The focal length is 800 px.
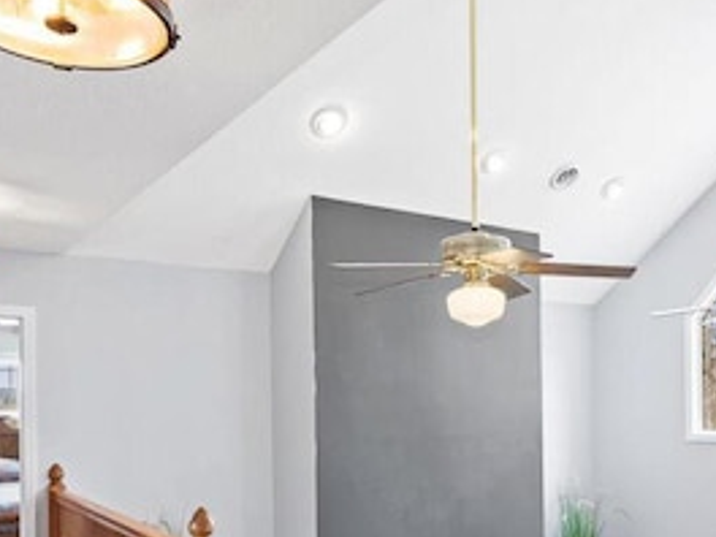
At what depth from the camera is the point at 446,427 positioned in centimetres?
519

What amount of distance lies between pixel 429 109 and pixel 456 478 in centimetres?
236

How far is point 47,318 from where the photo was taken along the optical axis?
476cm

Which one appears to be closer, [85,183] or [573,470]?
[85,183]

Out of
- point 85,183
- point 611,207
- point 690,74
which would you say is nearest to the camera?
point 85,183

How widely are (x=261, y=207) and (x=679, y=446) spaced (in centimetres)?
389

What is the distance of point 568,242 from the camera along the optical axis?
6.15 m

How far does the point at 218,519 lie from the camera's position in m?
4.87

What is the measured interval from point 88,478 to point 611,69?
12.7ft

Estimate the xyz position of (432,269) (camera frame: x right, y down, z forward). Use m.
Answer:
(0.35, 0.02, 3.65)

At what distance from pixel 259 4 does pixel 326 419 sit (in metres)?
3.16

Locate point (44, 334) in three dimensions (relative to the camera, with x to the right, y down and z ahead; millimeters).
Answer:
(-1793, 408, 4730)

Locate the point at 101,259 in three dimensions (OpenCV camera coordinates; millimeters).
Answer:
(-1523, -28, 4968)

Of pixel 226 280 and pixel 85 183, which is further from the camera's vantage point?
pixel 226 280

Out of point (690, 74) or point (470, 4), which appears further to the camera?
point (690, 74)

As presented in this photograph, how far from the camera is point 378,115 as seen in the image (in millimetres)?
4410

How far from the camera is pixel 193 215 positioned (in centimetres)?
472

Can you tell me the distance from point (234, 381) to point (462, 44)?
8.07 feet

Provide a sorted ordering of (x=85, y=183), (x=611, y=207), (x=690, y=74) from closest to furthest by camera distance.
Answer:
(x=85, y=183) < (x=690, y=74) < (x=611, y=207)

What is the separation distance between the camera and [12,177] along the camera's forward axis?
3289 millimetres

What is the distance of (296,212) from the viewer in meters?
4.93

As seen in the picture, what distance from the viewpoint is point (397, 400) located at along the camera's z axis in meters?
4.98

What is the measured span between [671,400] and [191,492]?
3.92 metres
